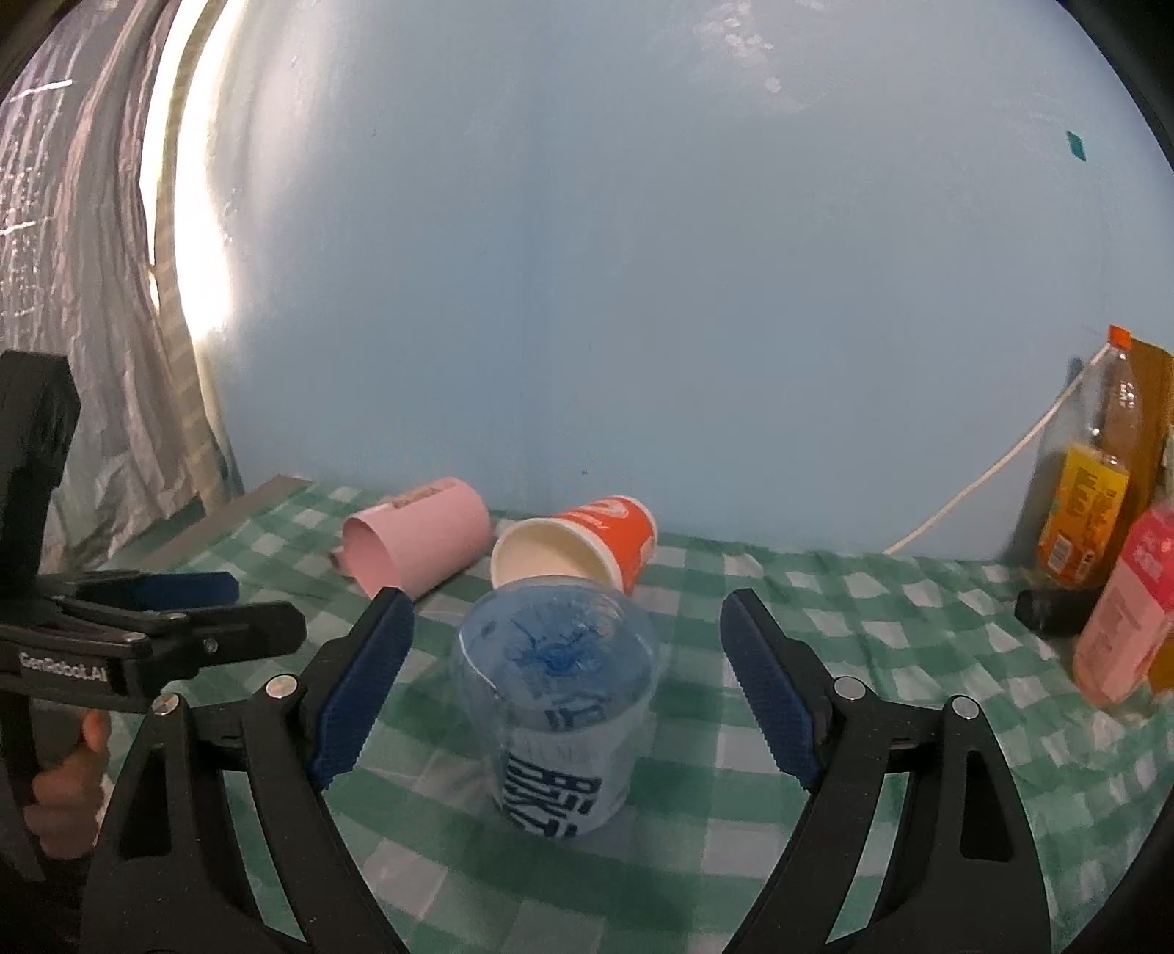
[INFO] the paper cup @ (417, 538) camera distance: 287 millimetres
[INFO] the paper cup @ (417, 538) grip opening: 67 millimetres
